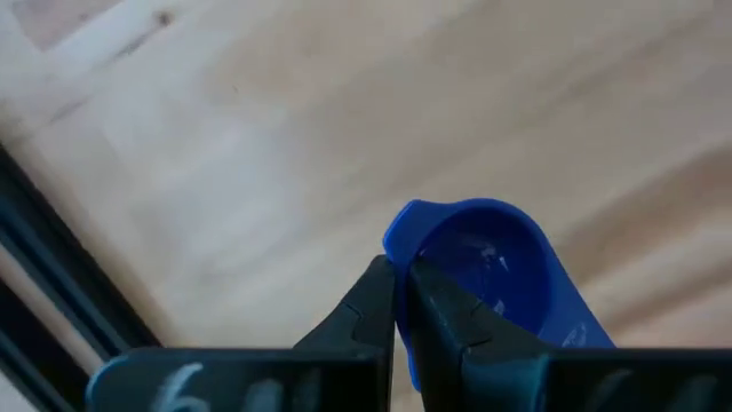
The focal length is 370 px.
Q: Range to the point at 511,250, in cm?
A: 12.0
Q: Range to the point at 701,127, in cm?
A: 20.6
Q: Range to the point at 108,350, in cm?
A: 21.6
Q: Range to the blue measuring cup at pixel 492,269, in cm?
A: 12.3
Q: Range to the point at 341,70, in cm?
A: 19.6
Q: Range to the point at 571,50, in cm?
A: 19.5
